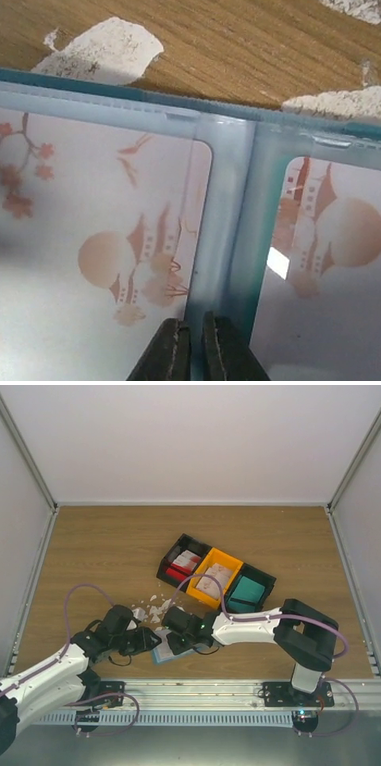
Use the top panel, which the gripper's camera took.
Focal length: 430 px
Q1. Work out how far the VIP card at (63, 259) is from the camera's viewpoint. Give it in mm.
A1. 95 millimeters.

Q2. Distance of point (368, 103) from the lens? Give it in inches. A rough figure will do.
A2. 3 inches.

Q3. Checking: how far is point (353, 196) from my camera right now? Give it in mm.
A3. 83 millimeters.

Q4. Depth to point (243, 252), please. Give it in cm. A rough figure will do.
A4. 9 centimeters.

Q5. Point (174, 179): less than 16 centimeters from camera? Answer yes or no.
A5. Yes.

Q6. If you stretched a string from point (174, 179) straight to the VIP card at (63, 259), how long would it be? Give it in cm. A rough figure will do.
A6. 3 centimeters.

